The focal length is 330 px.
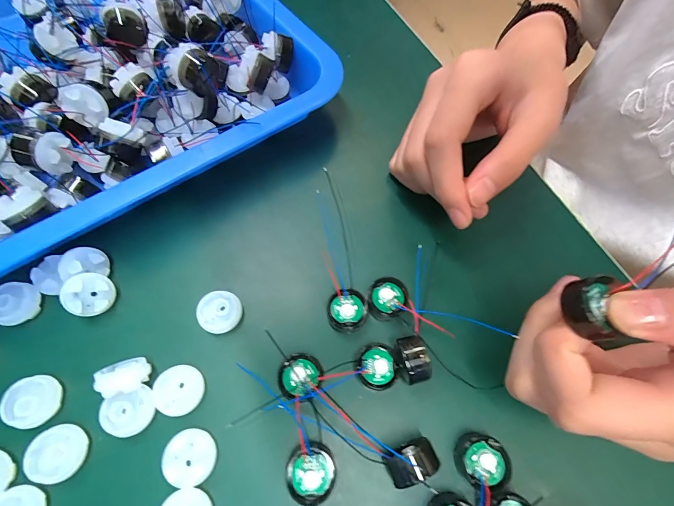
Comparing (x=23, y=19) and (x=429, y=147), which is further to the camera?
(x=23, y=19)

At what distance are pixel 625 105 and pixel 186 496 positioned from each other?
0.34 metres

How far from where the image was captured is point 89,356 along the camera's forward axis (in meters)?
0.16

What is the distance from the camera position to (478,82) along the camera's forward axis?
5.94 inches

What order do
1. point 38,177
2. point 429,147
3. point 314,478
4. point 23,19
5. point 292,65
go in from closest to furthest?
point 314,478 < point 429,147 < point 38,177 < point 292,65 < point 23,19

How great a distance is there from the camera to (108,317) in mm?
169

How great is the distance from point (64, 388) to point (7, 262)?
62 millimetres

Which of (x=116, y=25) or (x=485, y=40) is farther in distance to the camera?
(x=485, y=40)

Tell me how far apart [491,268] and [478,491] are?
0.343ft

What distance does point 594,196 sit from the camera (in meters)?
0.27

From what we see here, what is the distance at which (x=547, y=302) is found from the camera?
0.13m

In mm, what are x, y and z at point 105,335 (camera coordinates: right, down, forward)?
(-118, 42, 166)

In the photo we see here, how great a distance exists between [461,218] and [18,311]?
0.722 feet

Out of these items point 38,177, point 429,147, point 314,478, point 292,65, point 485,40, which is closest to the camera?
point 314,478

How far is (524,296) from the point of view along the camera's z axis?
16.9 centimetres

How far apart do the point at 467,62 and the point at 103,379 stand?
218 mm

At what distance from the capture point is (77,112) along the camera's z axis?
0.18 meters

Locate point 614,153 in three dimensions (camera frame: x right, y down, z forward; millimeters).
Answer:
(208, -75, 244)

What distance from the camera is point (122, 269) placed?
0.576 feet

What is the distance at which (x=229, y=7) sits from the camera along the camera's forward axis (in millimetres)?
225

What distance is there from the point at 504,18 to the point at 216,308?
79.73 inches

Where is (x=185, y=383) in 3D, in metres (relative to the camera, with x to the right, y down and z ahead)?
(-0.070, 0.060, 0.151)

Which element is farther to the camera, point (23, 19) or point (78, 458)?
point (23, 19)
